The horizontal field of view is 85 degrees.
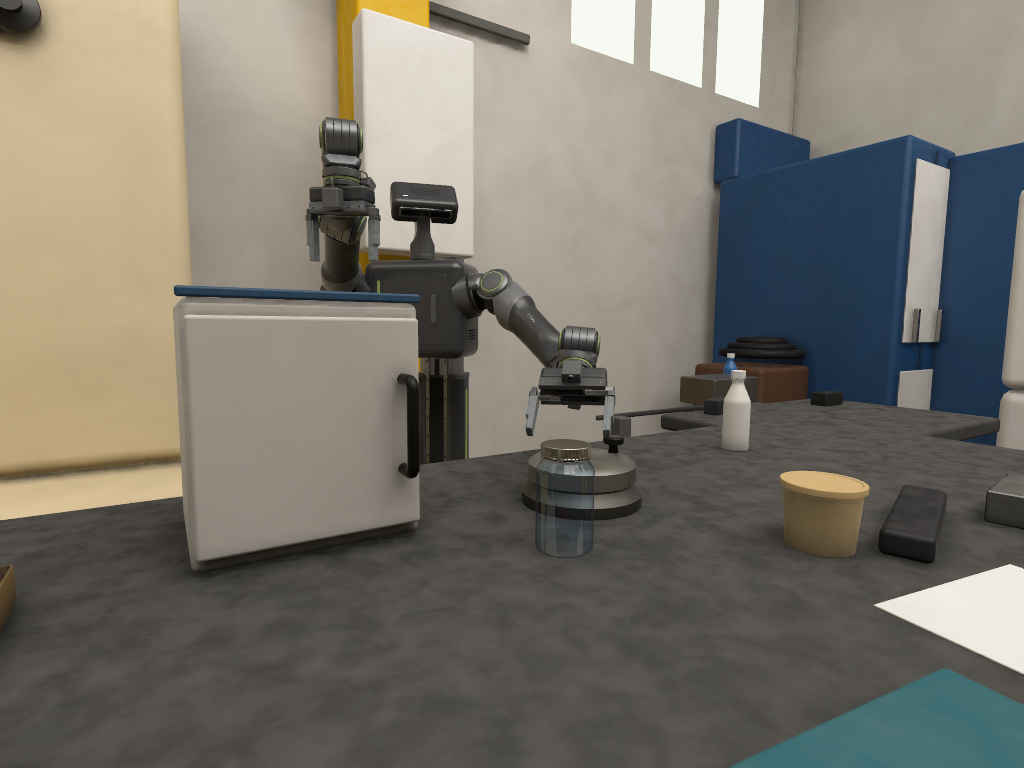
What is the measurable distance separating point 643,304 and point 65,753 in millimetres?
3552

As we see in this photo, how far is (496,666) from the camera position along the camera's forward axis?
48.3 cm

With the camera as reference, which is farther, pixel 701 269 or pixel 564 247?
pixel 701 269

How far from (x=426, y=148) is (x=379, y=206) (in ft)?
1.009

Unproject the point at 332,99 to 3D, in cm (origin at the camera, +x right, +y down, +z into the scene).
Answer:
(-80.5, -127.6, 252.1)

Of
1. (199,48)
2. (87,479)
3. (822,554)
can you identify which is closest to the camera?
(822,554)

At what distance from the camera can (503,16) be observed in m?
2.931

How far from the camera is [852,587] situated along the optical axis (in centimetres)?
63.6

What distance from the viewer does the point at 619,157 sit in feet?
11.258

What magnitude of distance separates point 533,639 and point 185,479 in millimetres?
459

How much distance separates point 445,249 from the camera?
2.258m

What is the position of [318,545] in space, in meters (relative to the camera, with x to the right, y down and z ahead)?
(-0.247, 0.206, 0.719)

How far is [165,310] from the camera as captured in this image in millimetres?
1521

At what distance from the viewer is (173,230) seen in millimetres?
1516

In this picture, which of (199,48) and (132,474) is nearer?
(132,474)

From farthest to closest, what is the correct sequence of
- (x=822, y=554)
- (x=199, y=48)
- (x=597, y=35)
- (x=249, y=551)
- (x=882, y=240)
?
(x=597, y=35), (x=882, y=240), (x=199, y=48), (x=822, y=554), (x=249, y=551)

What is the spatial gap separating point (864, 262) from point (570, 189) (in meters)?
1.645

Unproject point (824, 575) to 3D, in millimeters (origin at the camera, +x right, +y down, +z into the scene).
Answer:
(370, 227, 666)

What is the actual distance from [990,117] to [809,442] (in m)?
3.241

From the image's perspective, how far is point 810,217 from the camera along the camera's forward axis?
10.702ft

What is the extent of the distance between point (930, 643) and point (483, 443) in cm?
263.9

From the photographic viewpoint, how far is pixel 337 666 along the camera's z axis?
0.481 meters

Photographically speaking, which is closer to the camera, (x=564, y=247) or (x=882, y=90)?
(x=564, y=247)
